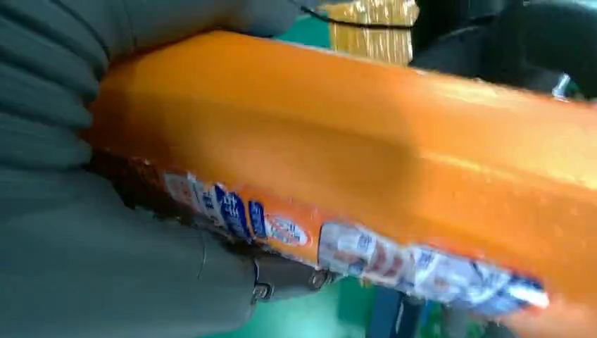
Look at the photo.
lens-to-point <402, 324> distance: 694 millimeters
